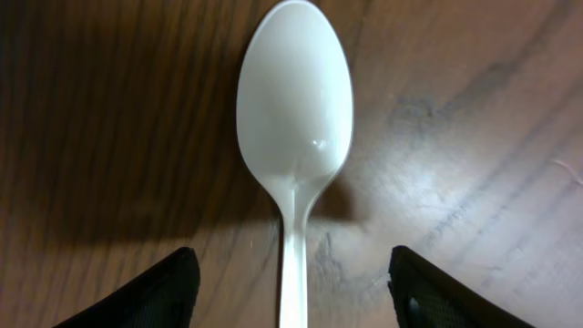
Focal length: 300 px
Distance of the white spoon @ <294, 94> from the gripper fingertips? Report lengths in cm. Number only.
6
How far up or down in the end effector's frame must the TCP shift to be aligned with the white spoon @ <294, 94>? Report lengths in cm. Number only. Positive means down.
-5
